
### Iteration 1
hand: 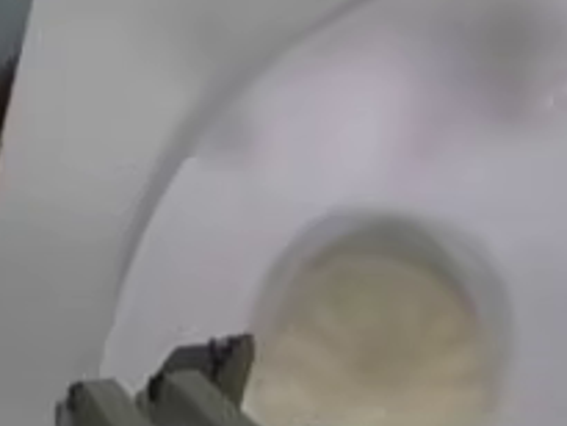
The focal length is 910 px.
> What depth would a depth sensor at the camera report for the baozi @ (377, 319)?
~32.3 cm
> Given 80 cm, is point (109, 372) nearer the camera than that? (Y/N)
Y
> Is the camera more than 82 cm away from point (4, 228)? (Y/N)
N

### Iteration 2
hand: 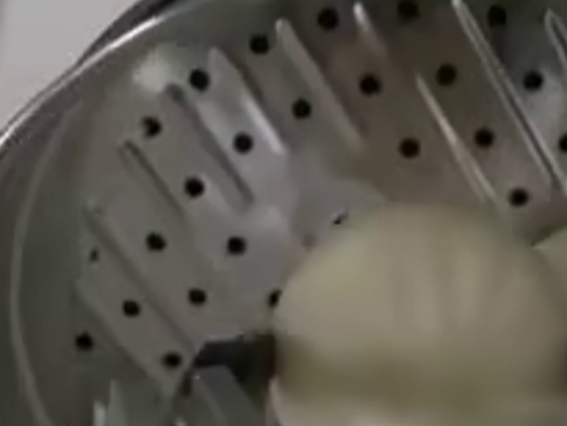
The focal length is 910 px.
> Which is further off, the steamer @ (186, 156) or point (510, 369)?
the steamer @ (186, 156)

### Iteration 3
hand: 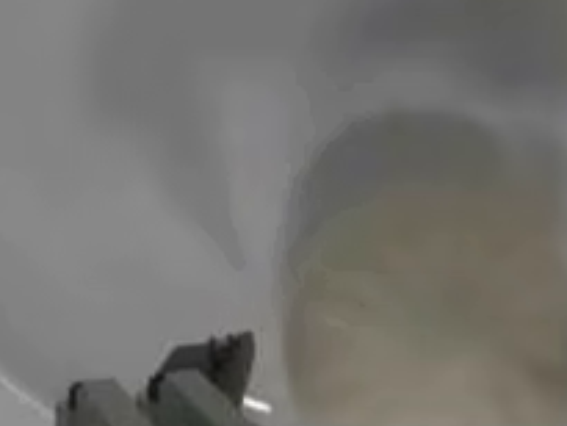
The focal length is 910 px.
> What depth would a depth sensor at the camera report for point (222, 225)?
~25.9 cm

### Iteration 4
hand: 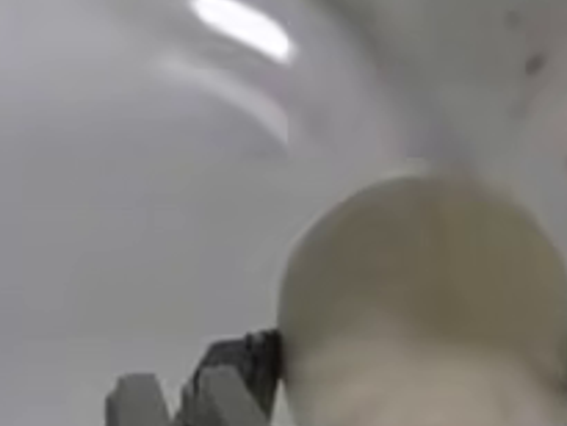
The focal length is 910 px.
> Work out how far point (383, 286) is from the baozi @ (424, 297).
~1.1 cm
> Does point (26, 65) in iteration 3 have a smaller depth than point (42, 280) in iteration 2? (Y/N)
Y
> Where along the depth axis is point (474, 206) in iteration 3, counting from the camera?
~25.5 cm
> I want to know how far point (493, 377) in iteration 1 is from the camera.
~32.0 cm
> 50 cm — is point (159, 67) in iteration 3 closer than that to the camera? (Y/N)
Y
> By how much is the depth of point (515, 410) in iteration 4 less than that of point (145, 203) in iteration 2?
10.7 cm
